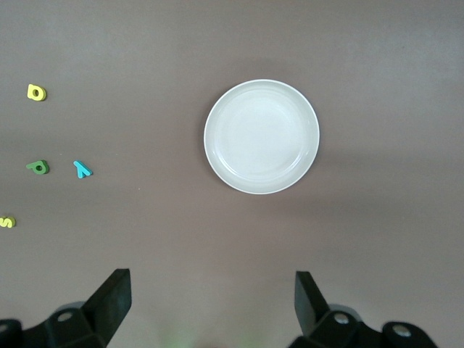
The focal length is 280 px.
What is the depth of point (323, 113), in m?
0.491
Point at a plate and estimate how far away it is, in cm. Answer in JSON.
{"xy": [262, 139], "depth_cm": 49.8}
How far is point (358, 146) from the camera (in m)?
0.508
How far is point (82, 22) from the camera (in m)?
0.445
